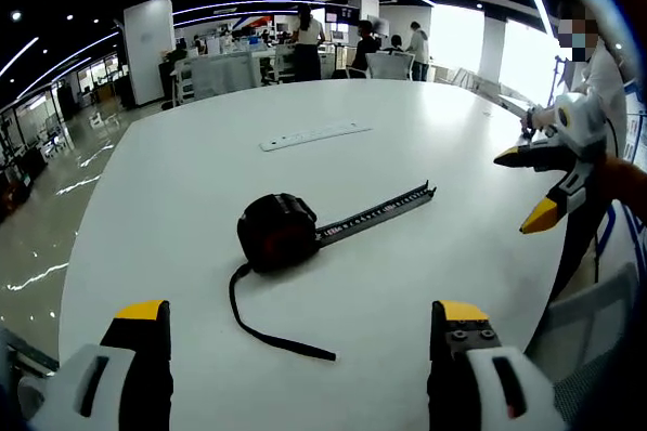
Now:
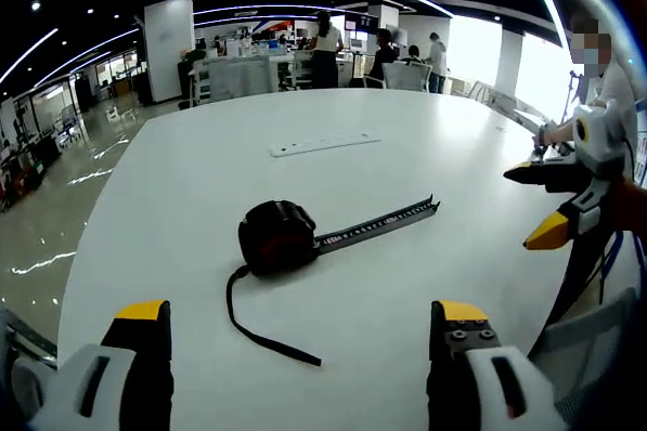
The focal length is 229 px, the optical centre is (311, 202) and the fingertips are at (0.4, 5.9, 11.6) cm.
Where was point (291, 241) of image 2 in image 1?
[294, 234]
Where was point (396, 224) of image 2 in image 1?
[394, 212]
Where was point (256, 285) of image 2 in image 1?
[259, 283]
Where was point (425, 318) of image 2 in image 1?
[425, 314]
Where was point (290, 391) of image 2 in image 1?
[293, 389]
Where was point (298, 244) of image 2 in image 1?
[300, 237]
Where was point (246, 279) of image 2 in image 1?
[248, 278]
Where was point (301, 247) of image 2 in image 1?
[303, 240]
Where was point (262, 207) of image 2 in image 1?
[261, 201]
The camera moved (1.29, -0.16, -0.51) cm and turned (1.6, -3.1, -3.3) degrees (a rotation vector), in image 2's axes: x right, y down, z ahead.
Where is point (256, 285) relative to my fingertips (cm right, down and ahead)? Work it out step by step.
Same point in image 1: (259, 283)
Lens distortion: small
With the camera's turn undone = (259, 283) rotated by (-1.6, 3.1, 3.3) degrees = (267, 287)
Disparity in x = 267 - 256 = 11 px
Pixels from centre = 267 - 311 = -44 px
Depth = (focal length · move right - pixels from centre · move ahead) / disparity = (229 · 1.29 - (-44) · (-0.51)) / 11 = (295.41 - 22.44) / 11 = 272.97 / 11 = 24.8 cm
Right of the camera ≈ -6.3 cm
Down from the camera ≈ 9.6 cm
From the fingertips = (right, down, depth) - fingertips = (-6.3, 9.6, 24.8) - (0.4, 5.9, 11.6) = (-6.7, 3.7, 13.2) cm
Between the fingers? no
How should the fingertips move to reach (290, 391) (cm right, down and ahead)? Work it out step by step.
Same point in image 1: (293, 389)
Lens distortion: too large to triangulate
Depth ≈ 16.2 cm
Right of the camera ≈ -1.9 cm
Down from the camera ≈ 18.0 cm
From the fingertips = (right, down, depth) - fingertips = (-1.9, 18.0, 16.2) - (0.4, 5.9, 11.6) = (-2.3, 12.1, 4.6) cm
Between the fingers? no
